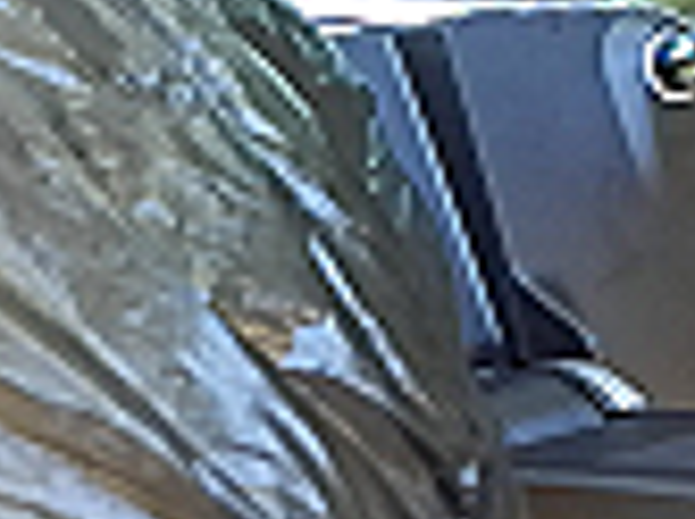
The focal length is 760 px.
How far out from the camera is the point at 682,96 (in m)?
0.600

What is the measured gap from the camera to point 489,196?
1.709 feet

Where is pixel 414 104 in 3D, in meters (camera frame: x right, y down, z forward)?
(0.045, -0.108, 0.554)

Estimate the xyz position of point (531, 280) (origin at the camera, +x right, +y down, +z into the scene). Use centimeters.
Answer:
(11.7, 1.4, 51.4)

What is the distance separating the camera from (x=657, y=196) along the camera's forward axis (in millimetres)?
575

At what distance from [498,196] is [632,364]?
142mm

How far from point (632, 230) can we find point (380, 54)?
0.213 meters

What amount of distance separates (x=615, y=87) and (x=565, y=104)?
0.046m

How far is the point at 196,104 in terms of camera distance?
183 mm

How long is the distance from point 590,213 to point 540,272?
0.204ft

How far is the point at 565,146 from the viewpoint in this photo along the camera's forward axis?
554mm

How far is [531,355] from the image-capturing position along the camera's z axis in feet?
1.651

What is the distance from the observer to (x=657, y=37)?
59.5cm

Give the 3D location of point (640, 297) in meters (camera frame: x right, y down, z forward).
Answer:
(0.196, 0.027, 0.548)

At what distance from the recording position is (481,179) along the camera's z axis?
1.718ft

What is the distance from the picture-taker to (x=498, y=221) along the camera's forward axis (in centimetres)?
51.7
